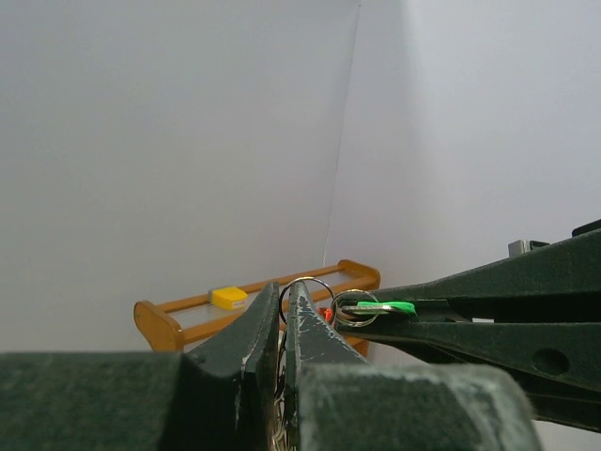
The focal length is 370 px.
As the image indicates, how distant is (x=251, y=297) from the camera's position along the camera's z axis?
594 millimetres

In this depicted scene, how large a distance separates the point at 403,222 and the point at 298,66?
1.331ft

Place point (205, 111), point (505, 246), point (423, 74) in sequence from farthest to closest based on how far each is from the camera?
point (423, 74) → point (505, 246) → point (205, 111)

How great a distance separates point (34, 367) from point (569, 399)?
159 millimetres

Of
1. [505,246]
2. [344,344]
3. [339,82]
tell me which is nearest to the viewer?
[344,344]

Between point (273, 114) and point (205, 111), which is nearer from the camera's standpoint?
point (205, 111)

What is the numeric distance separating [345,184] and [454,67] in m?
0.35

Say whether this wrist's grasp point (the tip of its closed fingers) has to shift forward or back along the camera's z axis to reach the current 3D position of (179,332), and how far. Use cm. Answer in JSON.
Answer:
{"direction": "forward", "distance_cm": 28.6}

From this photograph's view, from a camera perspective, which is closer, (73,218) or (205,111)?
(73,218)

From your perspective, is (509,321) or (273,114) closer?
(509,321)

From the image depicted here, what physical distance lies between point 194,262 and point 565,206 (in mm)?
663

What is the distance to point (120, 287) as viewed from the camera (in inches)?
22.57

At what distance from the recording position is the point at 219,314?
1.705 ft

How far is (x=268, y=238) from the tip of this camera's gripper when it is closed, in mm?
655

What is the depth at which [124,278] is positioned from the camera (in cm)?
57.4

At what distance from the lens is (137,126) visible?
21.28 inches

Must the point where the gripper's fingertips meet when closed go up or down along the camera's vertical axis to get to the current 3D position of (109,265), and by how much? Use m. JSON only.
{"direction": "down", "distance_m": 0.031}

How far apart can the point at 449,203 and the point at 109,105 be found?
0.64 m

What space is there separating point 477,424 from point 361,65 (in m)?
0.95

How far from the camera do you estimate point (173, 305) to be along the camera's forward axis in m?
0.52

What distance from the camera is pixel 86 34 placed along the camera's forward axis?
0.47 metres

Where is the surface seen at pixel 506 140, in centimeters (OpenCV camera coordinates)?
(38.0, -16.6, 68.3)

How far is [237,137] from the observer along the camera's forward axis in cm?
68.3

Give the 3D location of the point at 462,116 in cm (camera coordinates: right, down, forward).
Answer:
(31.8, -22.6, 73.4)

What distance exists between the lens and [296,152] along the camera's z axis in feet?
2.66

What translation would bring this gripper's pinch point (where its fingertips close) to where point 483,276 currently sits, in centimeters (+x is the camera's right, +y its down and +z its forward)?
(7.2, -0.8, -1.8)

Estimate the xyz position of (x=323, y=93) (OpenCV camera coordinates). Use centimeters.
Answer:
(4.2, -31.1, 83.8)
